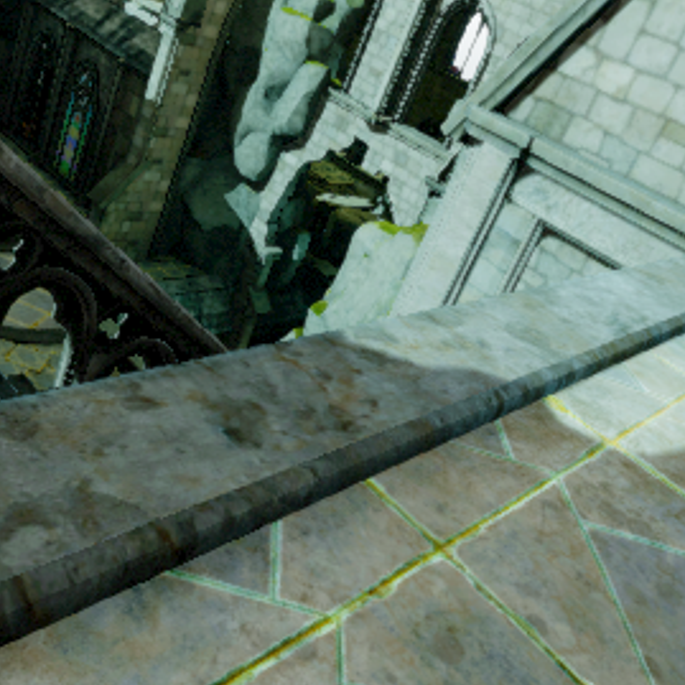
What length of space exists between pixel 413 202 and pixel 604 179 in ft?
59.0

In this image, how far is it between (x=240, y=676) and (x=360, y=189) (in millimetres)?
43294

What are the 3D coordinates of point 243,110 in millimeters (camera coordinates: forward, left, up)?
(27964, 3558, 8338)

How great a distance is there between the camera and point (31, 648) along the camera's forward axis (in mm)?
1507

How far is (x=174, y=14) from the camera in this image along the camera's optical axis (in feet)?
81.7

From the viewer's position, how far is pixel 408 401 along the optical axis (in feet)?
8.51

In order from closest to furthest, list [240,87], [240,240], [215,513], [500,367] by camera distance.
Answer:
[215,513]
[500,367]
[240,87]
[240,240]

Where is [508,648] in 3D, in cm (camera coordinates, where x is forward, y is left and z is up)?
(198, -37, -68)

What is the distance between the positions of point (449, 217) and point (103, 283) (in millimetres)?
5172

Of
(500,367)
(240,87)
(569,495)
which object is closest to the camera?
(569,495)

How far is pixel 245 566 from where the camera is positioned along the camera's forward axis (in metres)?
1.87

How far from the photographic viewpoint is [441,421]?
2.58 metres

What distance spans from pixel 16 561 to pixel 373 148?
25.9 meters

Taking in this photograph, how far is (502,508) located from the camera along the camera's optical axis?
8.06 ft

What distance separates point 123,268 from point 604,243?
5.35m

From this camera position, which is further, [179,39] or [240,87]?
[240,87]

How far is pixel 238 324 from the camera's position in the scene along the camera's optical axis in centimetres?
3145

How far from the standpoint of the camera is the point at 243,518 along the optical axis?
6.26 ft

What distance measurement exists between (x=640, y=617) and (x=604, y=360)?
1534 mm

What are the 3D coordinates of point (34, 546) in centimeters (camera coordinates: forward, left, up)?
(158, 59, -37)

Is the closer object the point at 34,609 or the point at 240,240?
the point at 34,609

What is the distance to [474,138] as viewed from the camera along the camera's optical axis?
9149mm

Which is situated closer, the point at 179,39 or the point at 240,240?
the point at 179,39
